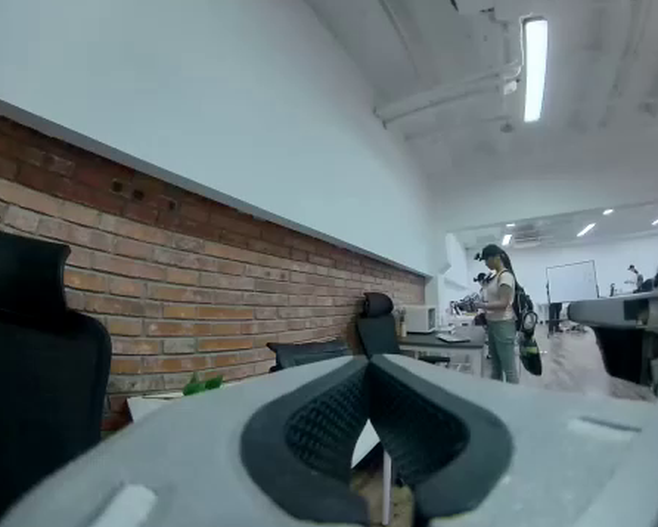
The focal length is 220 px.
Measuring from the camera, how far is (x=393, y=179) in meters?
1.92

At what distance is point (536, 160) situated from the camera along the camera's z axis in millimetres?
2110

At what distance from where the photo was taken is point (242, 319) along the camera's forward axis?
883mm

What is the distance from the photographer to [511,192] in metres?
2.33

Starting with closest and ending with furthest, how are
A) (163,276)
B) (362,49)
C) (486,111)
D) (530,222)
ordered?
(163,276) → (362,49) → (486,111) → (530,222)

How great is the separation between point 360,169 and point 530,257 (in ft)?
17.46

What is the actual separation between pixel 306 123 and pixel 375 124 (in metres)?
0.99

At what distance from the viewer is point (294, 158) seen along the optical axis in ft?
3.19

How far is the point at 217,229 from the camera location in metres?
0.83

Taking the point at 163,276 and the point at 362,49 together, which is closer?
the point at 163,276

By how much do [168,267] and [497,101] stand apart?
291.4cm

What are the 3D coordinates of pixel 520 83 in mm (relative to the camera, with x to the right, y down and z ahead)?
(1744, -1735, 1245)

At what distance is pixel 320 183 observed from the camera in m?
1.11

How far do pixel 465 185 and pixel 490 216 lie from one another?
615mm

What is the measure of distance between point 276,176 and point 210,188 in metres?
0.29

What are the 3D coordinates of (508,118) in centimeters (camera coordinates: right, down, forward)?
(184.8, -155.3, 160.8)

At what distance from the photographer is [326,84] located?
119.5 centimetres

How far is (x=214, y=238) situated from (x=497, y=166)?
11.583 feet

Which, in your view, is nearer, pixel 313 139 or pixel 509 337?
pixel 313 139

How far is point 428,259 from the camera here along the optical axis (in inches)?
104.96

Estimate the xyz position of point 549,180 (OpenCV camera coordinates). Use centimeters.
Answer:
(293.6, -111.3, 199.3)

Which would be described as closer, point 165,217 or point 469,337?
point 165,217

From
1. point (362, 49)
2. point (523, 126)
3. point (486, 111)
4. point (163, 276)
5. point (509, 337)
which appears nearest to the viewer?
point (163, 276)
